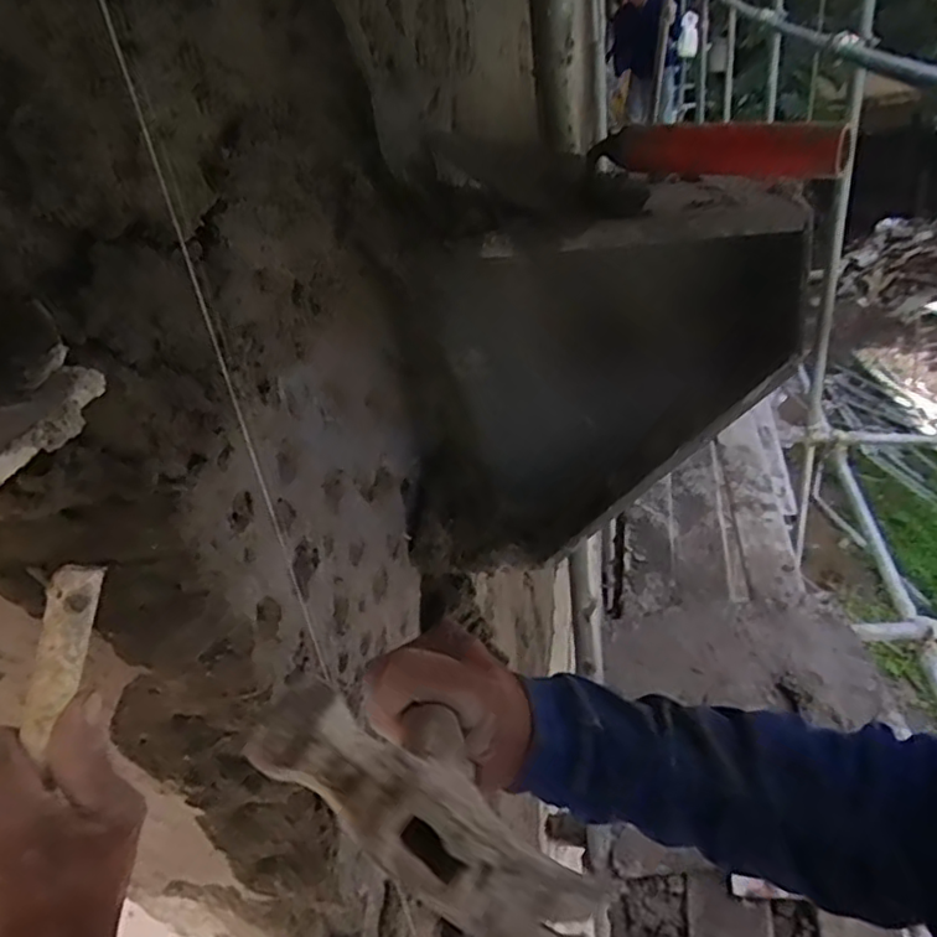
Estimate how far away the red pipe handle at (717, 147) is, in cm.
49.0
